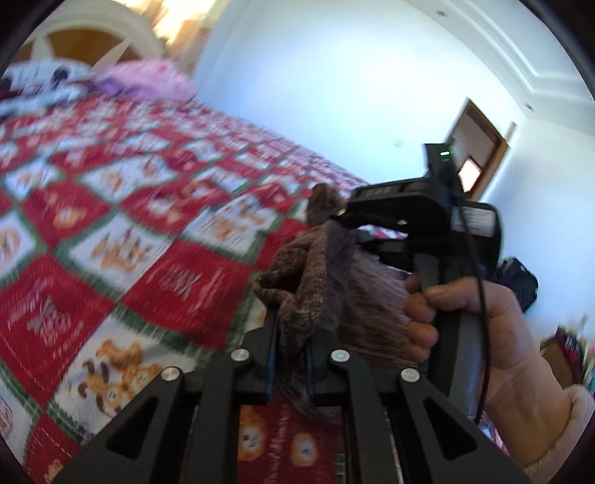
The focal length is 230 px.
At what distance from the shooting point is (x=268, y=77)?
1586 mm

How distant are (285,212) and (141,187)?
201 mm

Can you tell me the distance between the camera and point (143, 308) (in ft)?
0.40

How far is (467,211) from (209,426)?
217mm

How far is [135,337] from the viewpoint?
0.10 metres

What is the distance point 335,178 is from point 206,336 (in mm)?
723

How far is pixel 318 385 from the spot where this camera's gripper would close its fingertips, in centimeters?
6.4

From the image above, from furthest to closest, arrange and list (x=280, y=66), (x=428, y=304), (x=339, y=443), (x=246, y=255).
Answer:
1. (x=280, y=66)
2. (x=246, y=255)
3. (x=428, y=304)
4. (x=339, y=443)

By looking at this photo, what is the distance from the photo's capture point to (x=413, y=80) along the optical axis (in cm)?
142.9

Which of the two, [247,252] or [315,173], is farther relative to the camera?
[315,173]

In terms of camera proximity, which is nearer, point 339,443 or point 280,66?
point 339,443

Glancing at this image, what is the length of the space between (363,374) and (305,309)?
4.2cm

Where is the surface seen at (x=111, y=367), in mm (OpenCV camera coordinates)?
(-95, 60, 81)

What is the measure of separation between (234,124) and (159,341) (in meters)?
0.92

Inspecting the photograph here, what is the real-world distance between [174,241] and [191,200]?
0.281ft

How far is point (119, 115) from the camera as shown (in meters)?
0.38

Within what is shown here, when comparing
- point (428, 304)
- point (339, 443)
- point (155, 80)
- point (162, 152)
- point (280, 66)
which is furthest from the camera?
point (280, 66)

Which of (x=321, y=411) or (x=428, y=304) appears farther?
(x=428, y=304)

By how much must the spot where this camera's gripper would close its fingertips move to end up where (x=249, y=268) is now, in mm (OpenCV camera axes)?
(-37, -22, 71)

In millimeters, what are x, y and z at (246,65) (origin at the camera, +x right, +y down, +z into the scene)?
(-405, -1723, 1525)

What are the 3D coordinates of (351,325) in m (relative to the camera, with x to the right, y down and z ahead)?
(0.052, 0.061, 0.186)

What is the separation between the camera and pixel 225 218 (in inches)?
9.85

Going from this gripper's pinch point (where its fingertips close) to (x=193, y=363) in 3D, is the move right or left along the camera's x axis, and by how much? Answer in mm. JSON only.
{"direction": "left", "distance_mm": 55}

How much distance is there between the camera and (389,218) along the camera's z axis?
0.16 meters

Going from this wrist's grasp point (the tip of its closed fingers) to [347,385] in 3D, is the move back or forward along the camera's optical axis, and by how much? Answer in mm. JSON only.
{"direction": "back", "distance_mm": 66}

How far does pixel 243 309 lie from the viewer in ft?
0.53

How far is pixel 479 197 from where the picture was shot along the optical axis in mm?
1591
